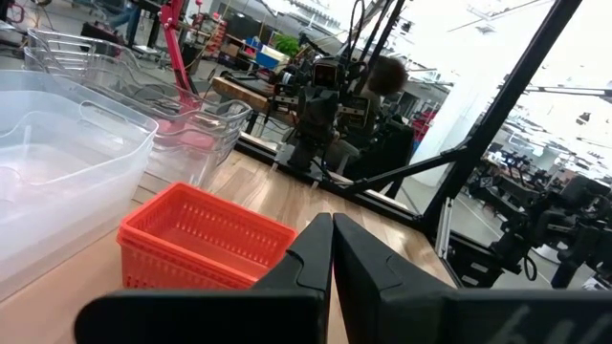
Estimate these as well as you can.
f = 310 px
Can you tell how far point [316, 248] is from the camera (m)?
It's about 0.076 m away.
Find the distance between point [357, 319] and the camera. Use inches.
Somewhere near 3.0 in.
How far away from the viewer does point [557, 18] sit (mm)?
Point [557, 18] sits about 672 mm away.
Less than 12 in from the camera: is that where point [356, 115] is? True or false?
false
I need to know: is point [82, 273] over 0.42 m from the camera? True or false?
false
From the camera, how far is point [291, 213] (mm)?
It's 585 mm away.
